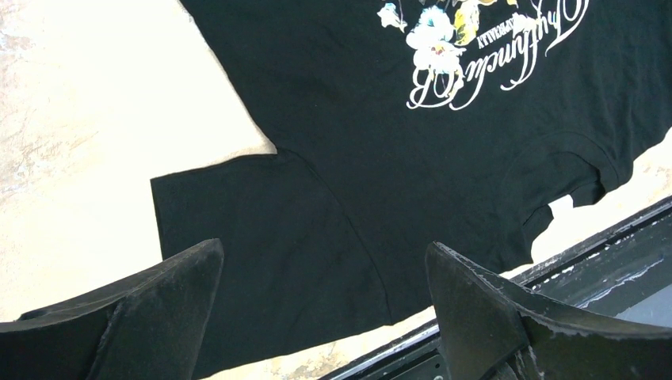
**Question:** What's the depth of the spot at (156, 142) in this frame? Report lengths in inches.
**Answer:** 10.3 inches

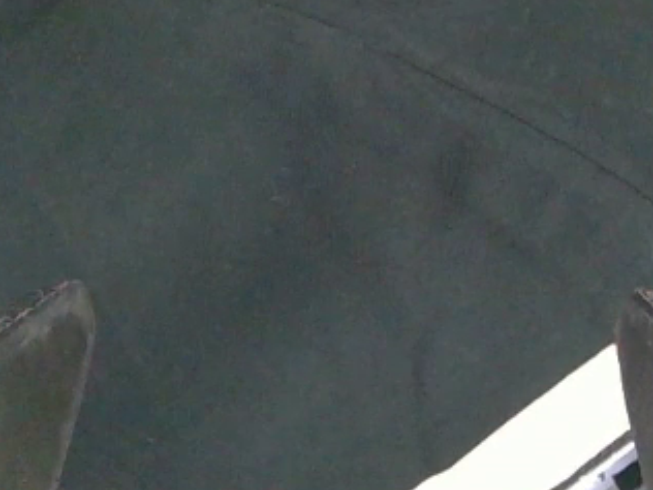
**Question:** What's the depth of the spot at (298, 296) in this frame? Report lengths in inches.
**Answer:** 10.6 inches

